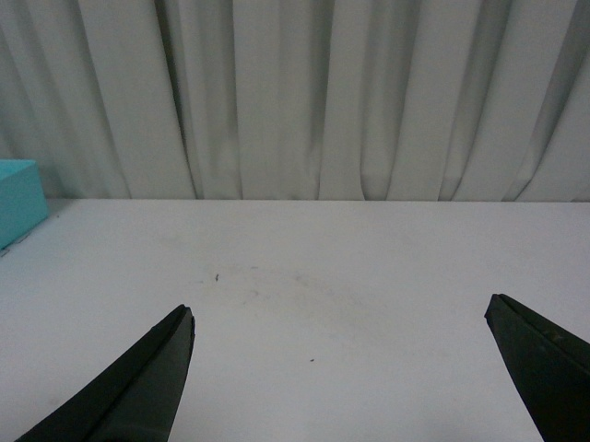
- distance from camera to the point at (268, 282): 0.516 meters
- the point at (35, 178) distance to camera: 0.600 meters
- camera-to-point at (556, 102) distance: 0.572 meters
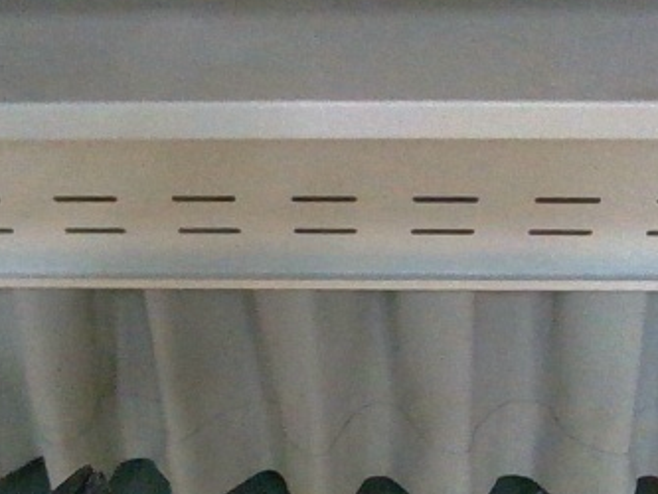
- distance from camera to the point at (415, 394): 0.753 meters
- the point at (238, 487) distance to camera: 0.825 meters
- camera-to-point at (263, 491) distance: 0.828 meters
